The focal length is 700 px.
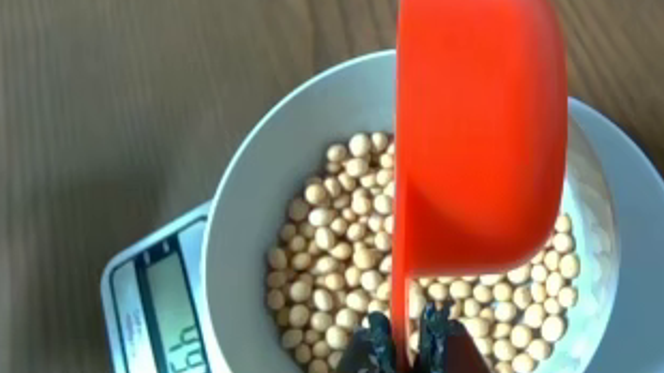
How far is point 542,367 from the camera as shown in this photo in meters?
0.20

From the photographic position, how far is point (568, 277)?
20.8cm

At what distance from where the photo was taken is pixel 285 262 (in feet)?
0.76

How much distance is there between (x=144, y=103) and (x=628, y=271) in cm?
24.4

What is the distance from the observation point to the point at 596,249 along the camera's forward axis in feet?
0.61

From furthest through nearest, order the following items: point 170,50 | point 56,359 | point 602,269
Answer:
point 170,50 → point 56,359 → point 602,269

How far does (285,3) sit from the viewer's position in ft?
1.13

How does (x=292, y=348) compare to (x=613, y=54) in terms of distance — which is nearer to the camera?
(x=292, y=348)

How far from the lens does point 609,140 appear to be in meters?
0.23

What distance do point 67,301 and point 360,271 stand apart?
16.7 cm

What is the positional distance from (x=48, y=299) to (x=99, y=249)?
0.03 meters

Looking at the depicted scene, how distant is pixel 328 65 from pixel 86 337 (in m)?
0.16

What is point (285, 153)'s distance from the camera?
0.23 metres

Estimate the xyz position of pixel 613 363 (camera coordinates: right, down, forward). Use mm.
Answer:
(84, 52, 204)

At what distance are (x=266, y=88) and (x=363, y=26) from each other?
0.05 metres

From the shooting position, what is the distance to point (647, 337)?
20.3 centimetres

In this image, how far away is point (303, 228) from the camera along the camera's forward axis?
23.8 centimetres

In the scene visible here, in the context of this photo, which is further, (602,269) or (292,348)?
(292,348)

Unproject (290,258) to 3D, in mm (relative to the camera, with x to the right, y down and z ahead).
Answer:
(-13, 23, 236)

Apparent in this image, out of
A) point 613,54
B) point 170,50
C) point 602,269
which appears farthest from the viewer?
point 170,50

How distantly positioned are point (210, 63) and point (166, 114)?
3.3cm

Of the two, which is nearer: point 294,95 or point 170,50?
point 294,95

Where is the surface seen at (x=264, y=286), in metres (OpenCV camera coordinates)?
(-0.021, 0.032, 0.231)
